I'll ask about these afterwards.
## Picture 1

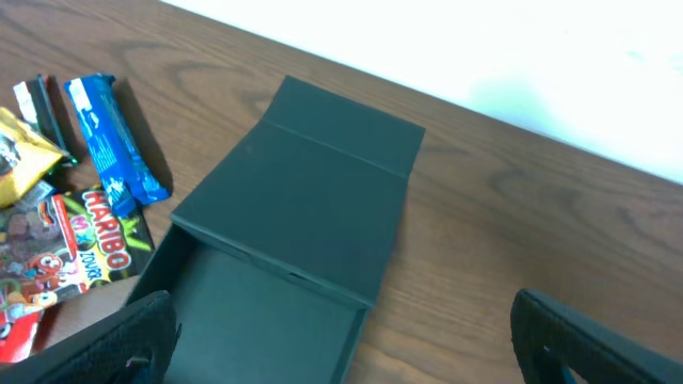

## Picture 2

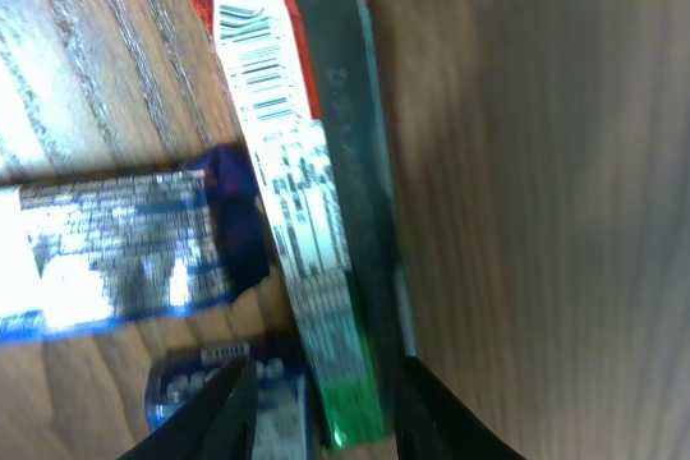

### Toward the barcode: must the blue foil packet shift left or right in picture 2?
right

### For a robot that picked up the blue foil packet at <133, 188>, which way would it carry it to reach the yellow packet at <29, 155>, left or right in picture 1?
left

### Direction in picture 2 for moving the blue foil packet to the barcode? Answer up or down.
up

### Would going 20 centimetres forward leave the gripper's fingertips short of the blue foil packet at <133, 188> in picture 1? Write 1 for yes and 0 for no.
1

